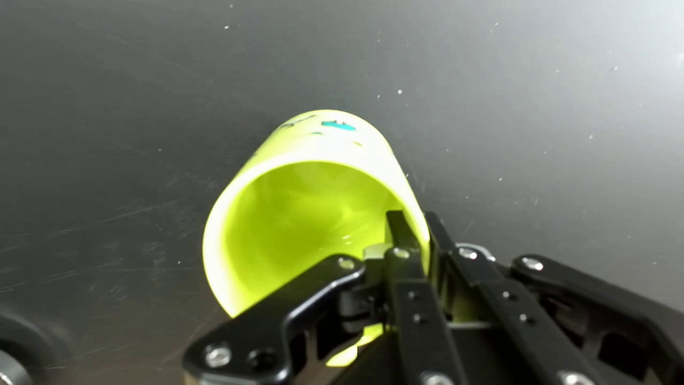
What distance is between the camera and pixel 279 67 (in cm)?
26.3

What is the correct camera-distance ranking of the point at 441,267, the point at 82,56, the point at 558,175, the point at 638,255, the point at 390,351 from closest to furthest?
1. the point at 390,351
2. the point at 441,267
3. the point at 82,56
4. the point at 558,175
5. the point at 638,255

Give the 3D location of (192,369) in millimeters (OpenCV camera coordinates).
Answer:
(-30, 35, 78)

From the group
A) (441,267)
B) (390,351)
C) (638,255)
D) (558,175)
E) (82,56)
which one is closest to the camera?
(390,351)

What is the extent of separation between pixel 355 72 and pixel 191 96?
4.42 inches

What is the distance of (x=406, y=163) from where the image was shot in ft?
0.943

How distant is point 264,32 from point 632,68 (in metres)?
0.253

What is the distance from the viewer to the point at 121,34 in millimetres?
253

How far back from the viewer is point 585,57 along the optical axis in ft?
0.881

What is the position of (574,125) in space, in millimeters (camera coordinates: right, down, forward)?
(166, -50, 283)

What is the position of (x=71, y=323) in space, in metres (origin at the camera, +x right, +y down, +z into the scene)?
(-0.225, 0.106, 0.323)

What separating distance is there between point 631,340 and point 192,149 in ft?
0.866

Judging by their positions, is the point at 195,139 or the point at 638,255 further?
the point at 638,255

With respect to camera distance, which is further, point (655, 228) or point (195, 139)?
point (655, 228)

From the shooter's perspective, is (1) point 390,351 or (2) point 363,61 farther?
(2) point 363,61

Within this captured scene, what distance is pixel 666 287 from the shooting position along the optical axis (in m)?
0.332

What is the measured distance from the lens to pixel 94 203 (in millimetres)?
289

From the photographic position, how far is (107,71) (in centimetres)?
26.0

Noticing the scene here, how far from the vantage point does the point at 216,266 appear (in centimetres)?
14.6

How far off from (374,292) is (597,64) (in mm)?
253

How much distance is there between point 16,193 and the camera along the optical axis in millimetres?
284

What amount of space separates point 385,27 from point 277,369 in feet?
0.757

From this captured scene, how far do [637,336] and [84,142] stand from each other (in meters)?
0.318
